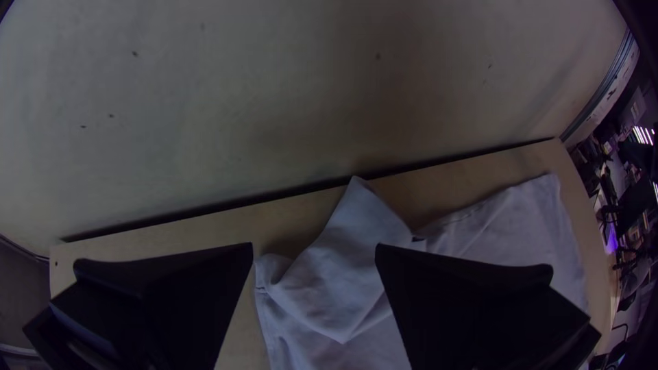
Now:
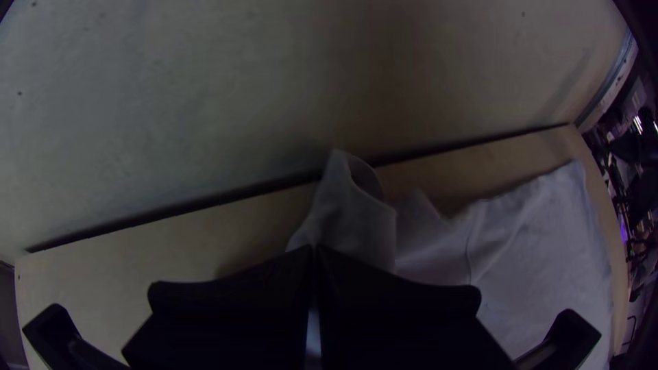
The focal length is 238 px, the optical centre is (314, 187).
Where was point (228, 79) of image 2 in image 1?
[278, 125]
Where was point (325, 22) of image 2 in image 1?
[340, 94]
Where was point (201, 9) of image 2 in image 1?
[267, 86]
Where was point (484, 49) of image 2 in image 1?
[452, 96]
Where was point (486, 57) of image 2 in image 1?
[454, 101]
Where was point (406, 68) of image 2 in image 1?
[391, 115]
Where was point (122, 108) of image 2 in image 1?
[203, 137]
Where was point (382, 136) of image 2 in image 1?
[374, 157]
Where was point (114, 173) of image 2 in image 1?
[182, 179]
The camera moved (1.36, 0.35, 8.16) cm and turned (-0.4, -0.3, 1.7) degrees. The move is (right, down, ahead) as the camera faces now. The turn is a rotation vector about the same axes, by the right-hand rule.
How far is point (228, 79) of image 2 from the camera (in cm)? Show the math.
Match in image 1: (278, 125)
Lens distortion: too large to triangulate
Estimated depth ~ 10.4 cm
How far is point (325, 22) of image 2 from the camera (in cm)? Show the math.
Match in image 1: (340, 94)
Lens distortion: too large to triangulate
Estimated depth ~ 9.2 cm
